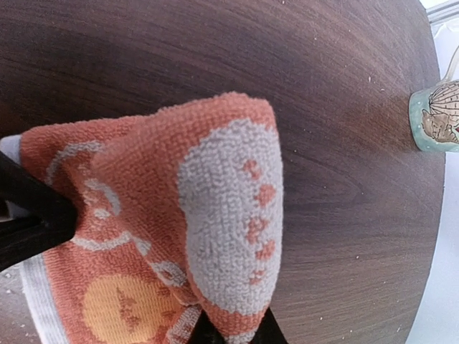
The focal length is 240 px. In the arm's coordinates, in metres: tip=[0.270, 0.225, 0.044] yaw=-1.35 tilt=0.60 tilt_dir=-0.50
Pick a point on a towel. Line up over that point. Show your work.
Towel: pixel (174, 189)
Spot straight below the gripper: (208, 271)
Gap right in the image ≈ -0.027 m
Gap up in the image ≈ 0.049 m
Image right, in the arm's axes = (cos(yaw), sin(yaw)) = (cos(-1.35), sin(-1.35)) = (0.219, -0.976)
Image up, in the arm's axes = (-sin(yaw), cos(yaw)) = (0.976, 0.219)
Move = gap right × image right + gap up × image up = -0.027 × (0.219, -0.976) + 0.049 × (0.976, 0.219) = (0.042, 0.037) m
Goal = tip + move = (0.270, 0.225) + (0.042, 0.037) = (0.312, 0.262) m
Length of the move = √(0.042² + 0.037²) = 0.056 m
Already lined up (within 0.02 m)? 0.056 ≥ 0.02, so no
